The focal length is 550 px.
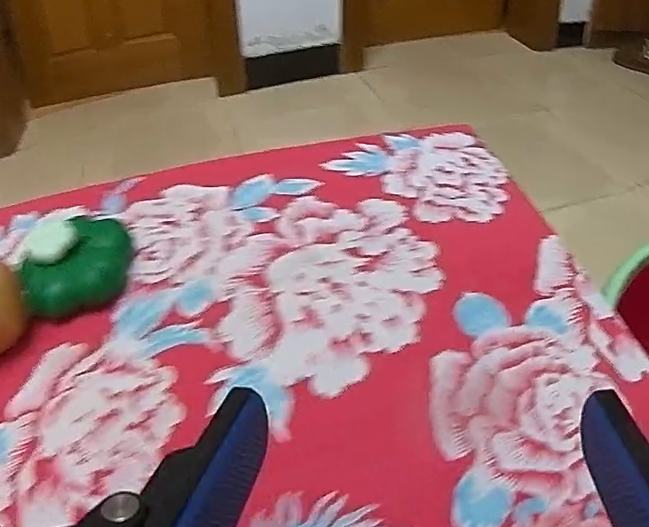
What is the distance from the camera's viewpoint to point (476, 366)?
30.3 centimetres

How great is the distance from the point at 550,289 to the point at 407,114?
1438 millimetres

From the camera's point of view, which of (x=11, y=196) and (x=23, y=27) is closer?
(x=11, y=196)

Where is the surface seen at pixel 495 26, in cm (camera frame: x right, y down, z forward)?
(76.2, -111.3, 227.9)

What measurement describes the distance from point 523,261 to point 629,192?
1.19 metres

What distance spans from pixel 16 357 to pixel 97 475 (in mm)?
119

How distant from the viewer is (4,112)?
1.69 metres

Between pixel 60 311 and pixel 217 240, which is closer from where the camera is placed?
pixel 60 311

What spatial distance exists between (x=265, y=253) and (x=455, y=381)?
16.6 centimetres

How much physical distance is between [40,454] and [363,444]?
0.623 feet

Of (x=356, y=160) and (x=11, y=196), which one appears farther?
(x=11, y=196)

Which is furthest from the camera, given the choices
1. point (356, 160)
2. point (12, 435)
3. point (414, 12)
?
point (414, 12)

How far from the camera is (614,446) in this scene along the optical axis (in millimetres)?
89

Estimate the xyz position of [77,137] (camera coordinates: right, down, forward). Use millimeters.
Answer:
(-881, -427, 1744)

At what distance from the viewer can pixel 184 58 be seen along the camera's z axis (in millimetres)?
1922

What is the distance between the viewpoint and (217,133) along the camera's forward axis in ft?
5.46

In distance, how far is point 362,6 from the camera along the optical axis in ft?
5.92

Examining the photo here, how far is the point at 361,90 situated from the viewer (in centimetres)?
182.8

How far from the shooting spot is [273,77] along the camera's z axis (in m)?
1.88

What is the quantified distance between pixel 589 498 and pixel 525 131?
1533 millimetres

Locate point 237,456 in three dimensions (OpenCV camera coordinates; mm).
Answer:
(-18, 37, 102)

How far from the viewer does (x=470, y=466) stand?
0.26 m

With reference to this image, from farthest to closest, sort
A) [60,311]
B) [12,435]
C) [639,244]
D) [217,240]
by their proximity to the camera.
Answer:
[639,244] > [217,240] > [60,311] > [12,435]
